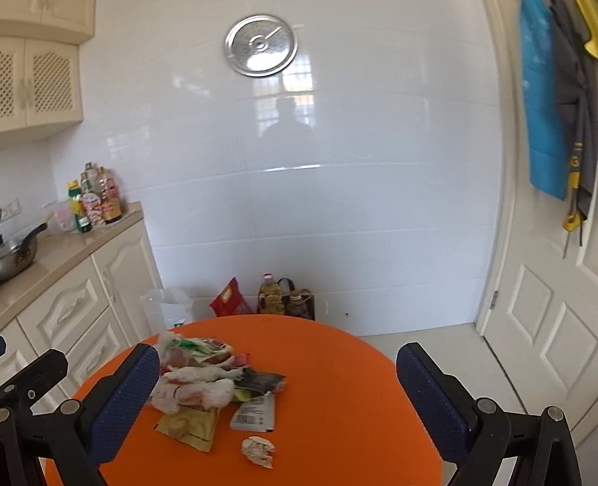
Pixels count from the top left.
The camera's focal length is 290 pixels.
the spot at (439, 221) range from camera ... 1.181 metres
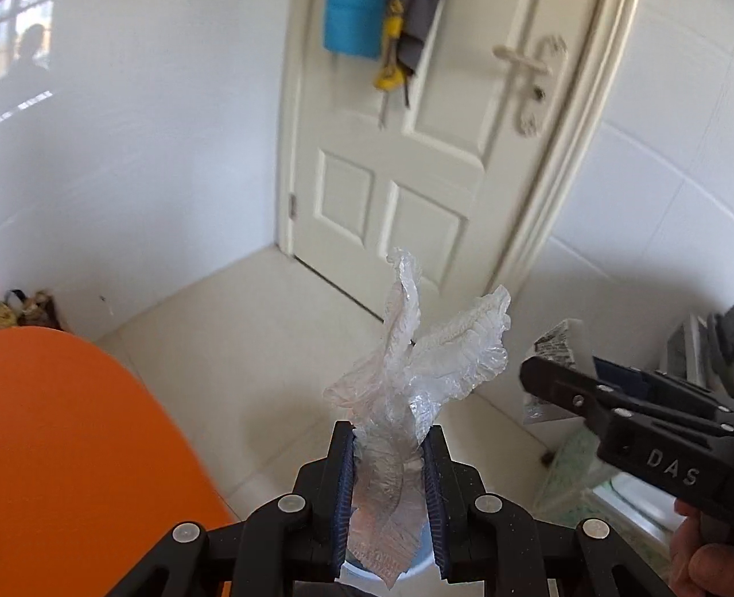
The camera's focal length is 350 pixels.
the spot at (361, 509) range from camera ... 0.109 metres
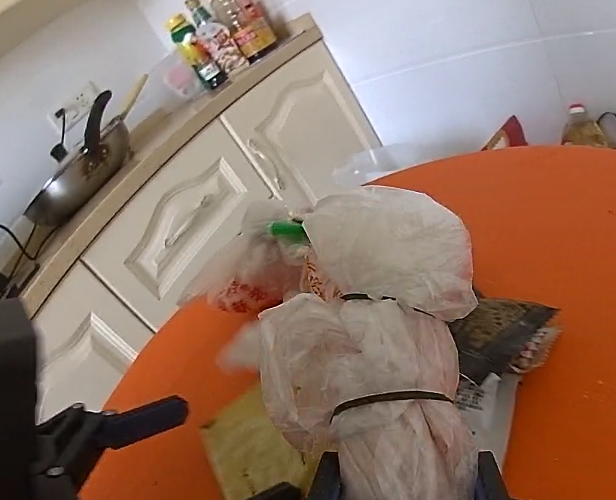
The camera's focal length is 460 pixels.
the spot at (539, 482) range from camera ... 0.139 metres
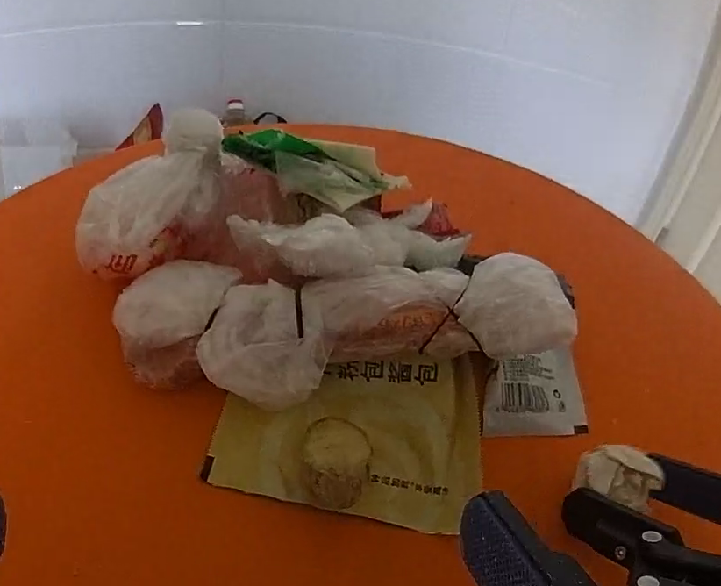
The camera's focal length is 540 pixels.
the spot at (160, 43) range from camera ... 0.990 metres
